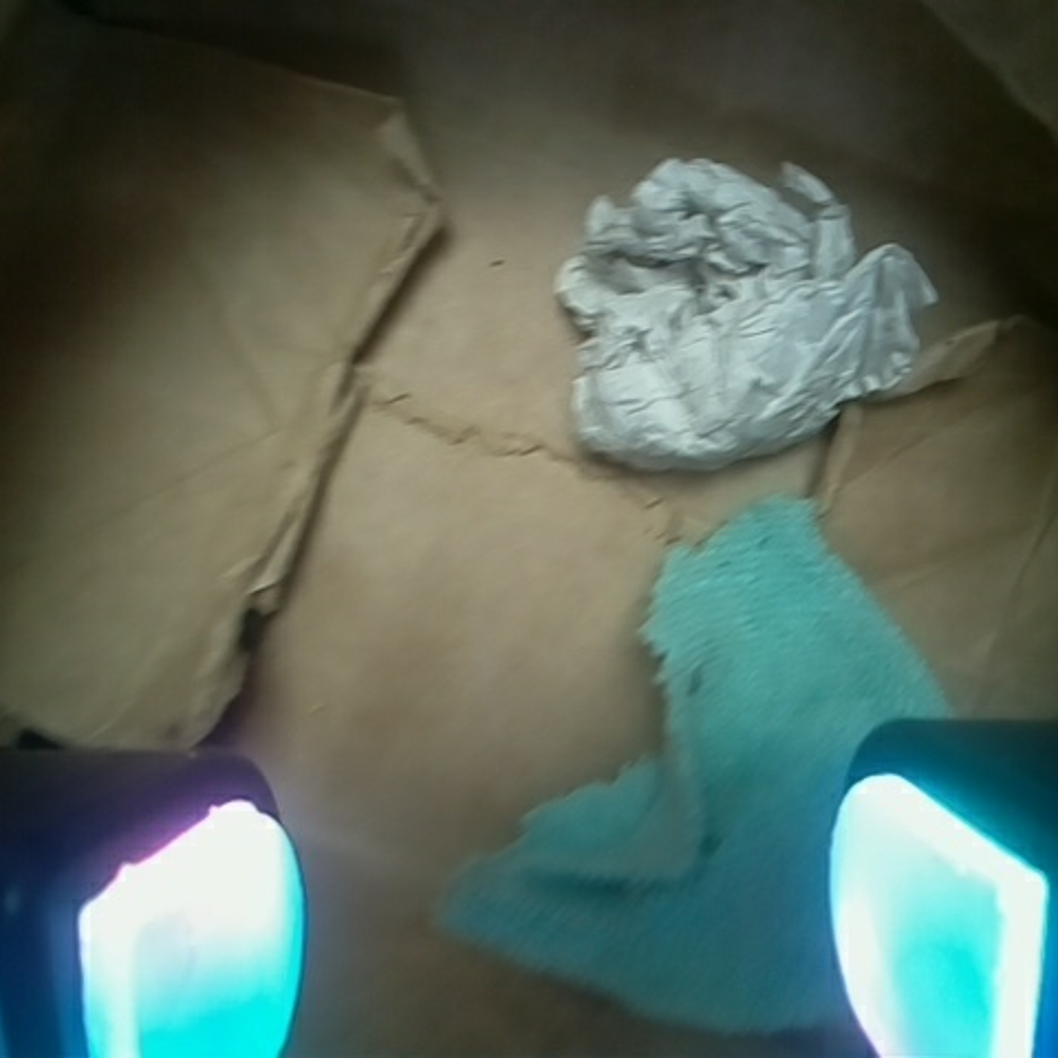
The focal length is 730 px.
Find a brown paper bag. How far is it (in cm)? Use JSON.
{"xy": [459, 598], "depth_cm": 16.3}
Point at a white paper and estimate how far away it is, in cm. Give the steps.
Pixel: (732, 329)
Endpoints: (728, 165), (768, 453)
Size in pixels = sqrt((768 - 728)^2 + (453 - 165)^2) = 291 px
True size: about 5.4 cm
Distance = focal length * true size / size in pixels = 730 * 5.4 / 291 = 13.5 cm
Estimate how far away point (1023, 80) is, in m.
0.104
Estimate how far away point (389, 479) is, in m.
0.162
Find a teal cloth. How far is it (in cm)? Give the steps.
Pixel: (752, 803)
Endpoints: (618, 999), (876, 604)
Size in pixels = sqrt((876 - 618)^2 + (999 - 604)^2) = 472 px
True size: about 8.9 cm
Distance = focal length * true size / size in pixels = 730 * 8.9 / 472 = 13.8 cm
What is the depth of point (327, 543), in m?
0.162
